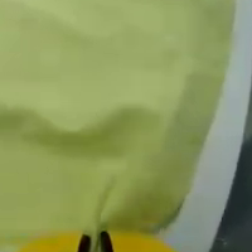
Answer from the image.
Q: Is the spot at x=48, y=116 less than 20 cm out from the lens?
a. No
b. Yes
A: b. Yes
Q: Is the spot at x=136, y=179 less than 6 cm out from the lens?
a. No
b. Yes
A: a. No
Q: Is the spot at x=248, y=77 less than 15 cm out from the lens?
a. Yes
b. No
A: b. No
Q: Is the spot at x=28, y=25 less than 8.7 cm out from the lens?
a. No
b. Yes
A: a. No
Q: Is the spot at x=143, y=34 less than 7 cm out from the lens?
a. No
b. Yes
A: a. No
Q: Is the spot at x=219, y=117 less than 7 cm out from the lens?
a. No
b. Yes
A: a. No
